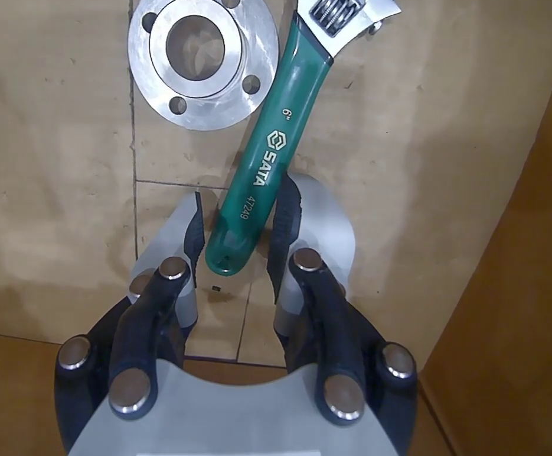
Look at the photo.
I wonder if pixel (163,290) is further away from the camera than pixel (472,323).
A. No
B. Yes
A
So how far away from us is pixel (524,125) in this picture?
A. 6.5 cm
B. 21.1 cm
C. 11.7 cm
C
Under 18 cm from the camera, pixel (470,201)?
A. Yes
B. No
A
